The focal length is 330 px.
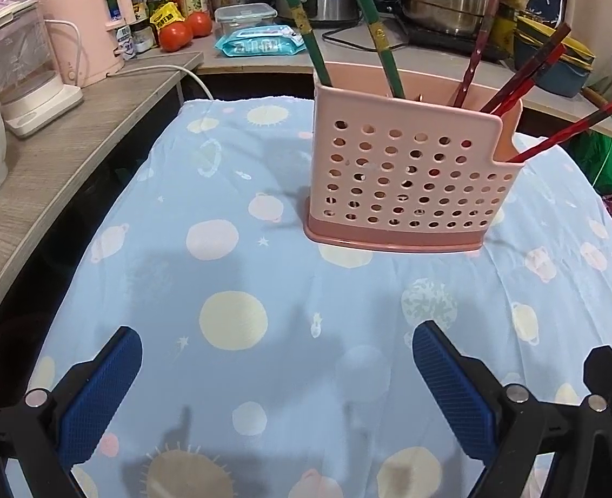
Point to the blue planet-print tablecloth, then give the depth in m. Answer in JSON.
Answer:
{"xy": [218, 300], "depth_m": 0.260}

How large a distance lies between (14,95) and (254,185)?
46.2 centimetres

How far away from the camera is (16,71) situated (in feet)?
1.050

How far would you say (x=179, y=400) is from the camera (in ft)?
0.677

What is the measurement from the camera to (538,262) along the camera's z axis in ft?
0.961

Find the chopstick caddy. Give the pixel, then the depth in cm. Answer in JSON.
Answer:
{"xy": [408, 179], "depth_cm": 24.2}

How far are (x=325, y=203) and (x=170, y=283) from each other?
5.82 inches

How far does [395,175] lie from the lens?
0.791 feet

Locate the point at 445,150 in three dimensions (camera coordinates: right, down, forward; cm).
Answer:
(10.3, -6.9, 21.9)

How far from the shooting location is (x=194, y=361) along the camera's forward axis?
22.7 cm

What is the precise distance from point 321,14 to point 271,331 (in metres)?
0.808

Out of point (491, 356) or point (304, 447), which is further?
point (491, 356)

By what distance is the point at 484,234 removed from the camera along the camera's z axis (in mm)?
299

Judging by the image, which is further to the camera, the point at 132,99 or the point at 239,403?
the point at 132,99

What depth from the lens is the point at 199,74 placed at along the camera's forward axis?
58.2 centimetres

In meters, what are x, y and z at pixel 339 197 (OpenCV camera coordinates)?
(0.027, -0.041, 0.266)

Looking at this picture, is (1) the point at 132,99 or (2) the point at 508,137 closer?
(2) the point at 508,137

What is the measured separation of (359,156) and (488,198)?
0.128 m

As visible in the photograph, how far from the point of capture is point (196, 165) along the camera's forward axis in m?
0.365
